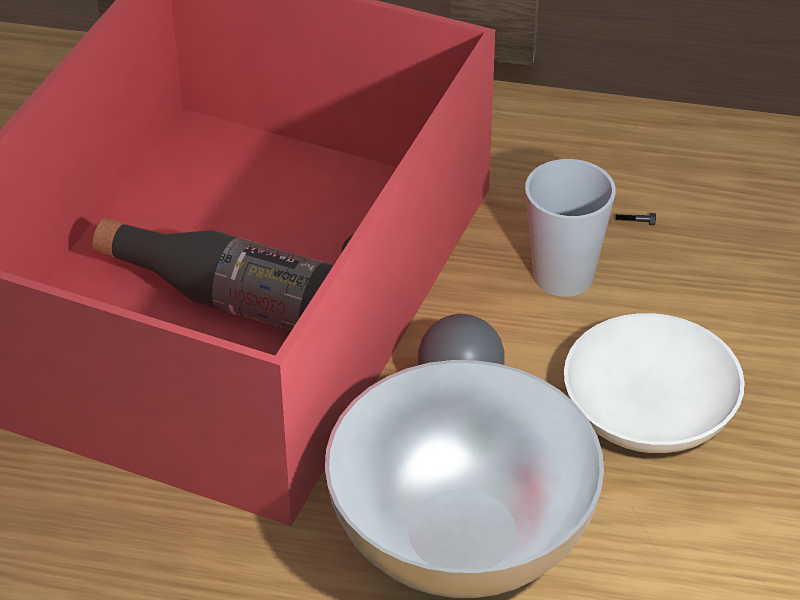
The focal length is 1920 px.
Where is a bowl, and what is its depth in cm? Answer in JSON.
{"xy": [654, 382], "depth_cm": 148.5}
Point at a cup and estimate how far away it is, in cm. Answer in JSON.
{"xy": [562, 237], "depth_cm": 150.2}
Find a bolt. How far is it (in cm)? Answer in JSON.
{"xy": [638, 218], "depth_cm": 161.5}
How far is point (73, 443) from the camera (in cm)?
143.2
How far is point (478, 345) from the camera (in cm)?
143.4
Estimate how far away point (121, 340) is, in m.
1.323
